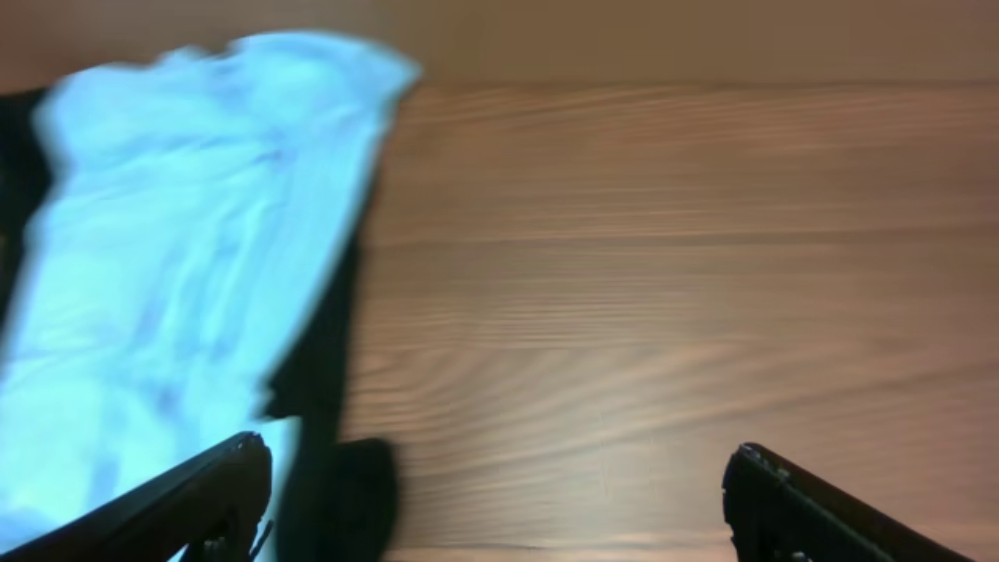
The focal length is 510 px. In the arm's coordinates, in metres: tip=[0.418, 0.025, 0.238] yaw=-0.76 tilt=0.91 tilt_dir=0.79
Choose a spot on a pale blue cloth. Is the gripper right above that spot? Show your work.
Pale blue cloth: at (213, 149)
Spot straight below the gripper: (484, 509)
Error right in the picture: about -0.212 m
Error up in the picture: about 0.243 m
Picture right, in the arm's axes = (cos(yaw), sin(yaw)) = (cos(-0.76), sin(-0.76)) = (0.725, -0.689)
Picture up, in the arm's axes = (-sin(yaw), cos(yaw)) = (0.689, 0.725)
Move = error right * picture right + error up * picture up = -0.212 * (0.725, -0.689) + 0.243 * (0.689, 0.725) = (0.014, 0.322) m
Target = tip + move = (0.418, 0.025) + (0.014, 0.322) = (0.432, 0.347) m
Distance to move = sqrt(0.014^2 + 0.322^2) = 0.322 m
Lined up (within 0.02 m)? 0.322 >= 0.02, so no
